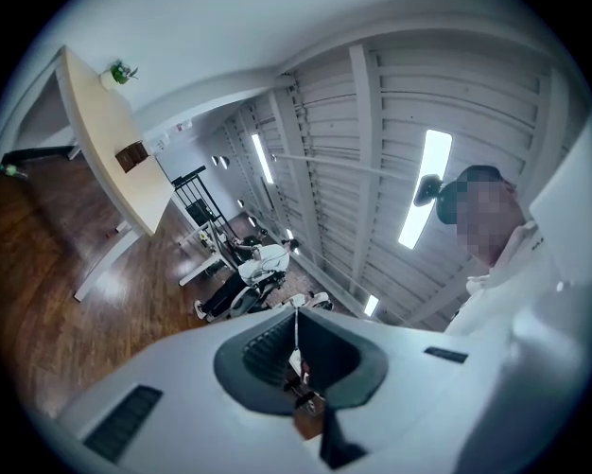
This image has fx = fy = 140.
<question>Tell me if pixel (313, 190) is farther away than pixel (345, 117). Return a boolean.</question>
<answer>True</answer>
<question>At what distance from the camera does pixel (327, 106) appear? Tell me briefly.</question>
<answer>1.59 metres or so.</answer>
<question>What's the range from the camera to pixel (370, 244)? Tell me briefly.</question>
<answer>Depth: 2.53 metres.</answer>
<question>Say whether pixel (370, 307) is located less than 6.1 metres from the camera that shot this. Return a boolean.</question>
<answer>True</answer>
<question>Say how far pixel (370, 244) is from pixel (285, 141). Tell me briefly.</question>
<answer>approx 2.45 metres</answer>
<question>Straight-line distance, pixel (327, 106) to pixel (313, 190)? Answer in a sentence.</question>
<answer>I get 1.67 metres.</answer>
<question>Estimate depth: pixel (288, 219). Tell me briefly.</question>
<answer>4.67 metres.</answer>
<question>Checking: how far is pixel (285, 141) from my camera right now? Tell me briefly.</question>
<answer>Looks like 2.25 metres.</answer>
